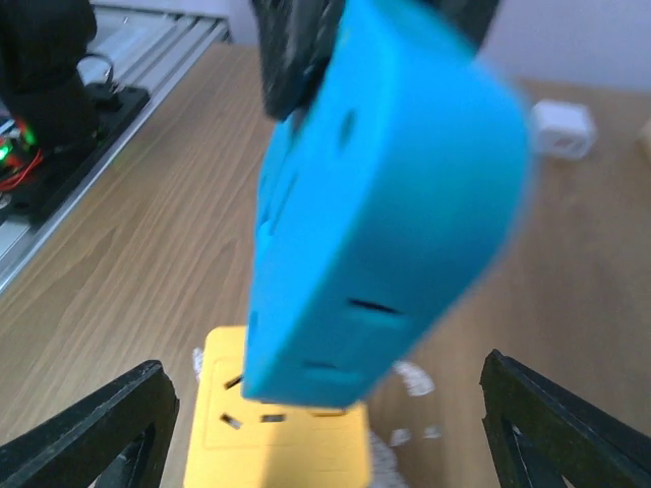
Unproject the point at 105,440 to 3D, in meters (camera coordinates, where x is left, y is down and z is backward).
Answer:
(0.038, 0.033, -0.067)

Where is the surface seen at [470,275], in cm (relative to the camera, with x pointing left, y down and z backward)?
(-1.4, 0.3, -3.8)

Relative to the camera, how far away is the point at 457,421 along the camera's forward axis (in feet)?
0.725

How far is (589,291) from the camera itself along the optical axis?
0.933 ft

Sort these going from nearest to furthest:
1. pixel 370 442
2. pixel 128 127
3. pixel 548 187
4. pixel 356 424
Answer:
pixel 356 424 < pixel 370 442 < pixel 548 187 < pixel 128 127

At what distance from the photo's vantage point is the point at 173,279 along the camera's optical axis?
0.275 meters

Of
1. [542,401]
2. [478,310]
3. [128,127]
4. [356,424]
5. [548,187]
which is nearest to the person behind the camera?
[542,401]

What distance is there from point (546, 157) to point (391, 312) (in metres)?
0.416

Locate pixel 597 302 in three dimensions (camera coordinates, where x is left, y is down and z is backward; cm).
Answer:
(-19.1, 4.0, -27.9)

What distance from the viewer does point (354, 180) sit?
0.036 metres

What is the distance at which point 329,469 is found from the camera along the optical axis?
0.126m

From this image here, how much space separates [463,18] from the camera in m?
0.062

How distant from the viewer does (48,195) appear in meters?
0.309

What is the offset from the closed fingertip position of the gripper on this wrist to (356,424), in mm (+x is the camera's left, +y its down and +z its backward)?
(-10, 28, -40)

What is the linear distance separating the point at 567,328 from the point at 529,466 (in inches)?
8.69

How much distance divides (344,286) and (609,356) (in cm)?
28.6

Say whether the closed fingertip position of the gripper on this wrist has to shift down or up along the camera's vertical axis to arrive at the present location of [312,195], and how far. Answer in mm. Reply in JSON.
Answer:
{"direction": "up", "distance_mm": 39}

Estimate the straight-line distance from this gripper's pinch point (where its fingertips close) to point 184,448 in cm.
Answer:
15.2

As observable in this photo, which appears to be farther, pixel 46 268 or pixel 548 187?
pixel 548 187

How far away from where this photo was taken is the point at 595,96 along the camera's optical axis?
1.569 feet

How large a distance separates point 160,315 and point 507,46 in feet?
1.744

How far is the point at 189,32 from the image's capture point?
544 mm

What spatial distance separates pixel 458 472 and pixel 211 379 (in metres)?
0.144

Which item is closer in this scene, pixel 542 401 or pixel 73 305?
pixel 542 401

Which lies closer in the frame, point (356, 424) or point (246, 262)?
point (356, 424)

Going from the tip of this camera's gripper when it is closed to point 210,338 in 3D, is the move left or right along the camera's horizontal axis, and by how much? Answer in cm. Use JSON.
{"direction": "left", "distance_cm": 4.6}
